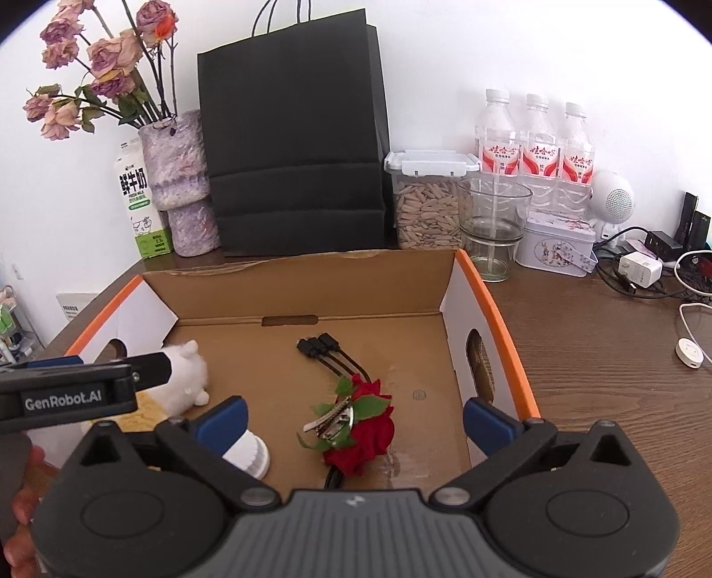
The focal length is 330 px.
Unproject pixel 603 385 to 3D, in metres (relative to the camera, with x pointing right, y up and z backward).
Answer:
(0.209, -0.055, -0.221)

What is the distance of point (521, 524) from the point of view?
44 millimetres

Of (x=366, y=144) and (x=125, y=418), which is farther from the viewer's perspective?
(x=366, y=144)

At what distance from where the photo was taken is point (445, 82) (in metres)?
0.37

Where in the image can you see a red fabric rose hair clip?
(356, 427)

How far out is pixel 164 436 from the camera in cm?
7.4

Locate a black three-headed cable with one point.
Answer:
[332, 355]

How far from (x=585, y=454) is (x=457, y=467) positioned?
0.14 meters

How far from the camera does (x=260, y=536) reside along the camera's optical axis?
4.4 cm

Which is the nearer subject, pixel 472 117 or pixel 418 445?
pixel 418 445

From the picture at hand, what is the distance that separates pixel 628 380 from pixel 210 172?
22.18 inches

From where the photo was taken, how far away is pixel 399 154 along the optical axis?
0.41 metres

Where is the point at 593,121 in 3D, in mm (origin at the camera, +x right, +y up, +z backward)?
(364, 309, -341)

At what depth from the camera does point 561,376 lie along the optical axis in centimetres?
23.8

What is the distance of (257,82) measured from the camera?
1.079 feet

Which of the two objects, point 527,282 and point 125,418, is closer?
point 125,418

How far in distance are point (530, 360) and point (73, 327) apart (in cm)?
59.7

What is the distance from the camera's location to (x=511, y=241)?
329 mm

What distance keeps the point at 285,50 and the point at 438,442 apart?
449 millimetres
